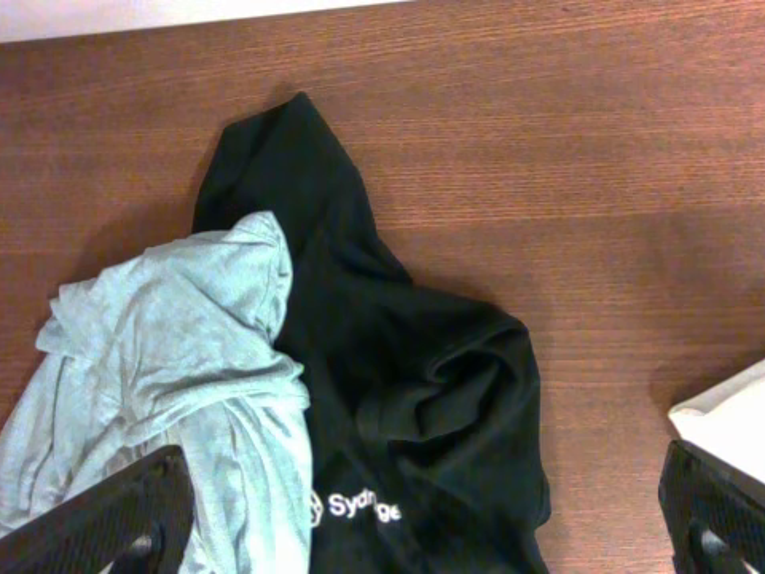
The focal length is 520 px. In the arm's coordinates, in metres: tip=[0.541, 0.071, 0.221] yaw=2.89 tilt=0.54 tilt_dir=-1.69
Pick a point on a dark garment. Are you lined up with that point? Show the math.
Dark garment: at (431, 499)
Going straight down, the gripper lands at: (456, 376)
Gap right in the picture ≈ -0.015 m
Gap up in the picture ≈ -0.070 m
Picture right, in the arm's axes = (cos(yaw), sin(yaw)) = (cos(2.89), sin(2.89)) = (-0.969, 0.249)
Picture up, in the arm's axes = (-sin(yaw), cos(yaw)) = (-0.249, -0.969)
Move = gap right × picture right + gap up × picture up = -0.015 × (-0.969, 0.249) + (-0.070) × (-0.249, -0.969) = (0.032, 0.064) m
Goal = tip + move = (0.541, 0.071) + (0.032, 0.064) = (0.573, 0.135) m
Length of the move = √(0.032² + 0.064²) = 0.072 m
Lined up (within 0.02 m)? 0.072 ≥ 0.02, so no
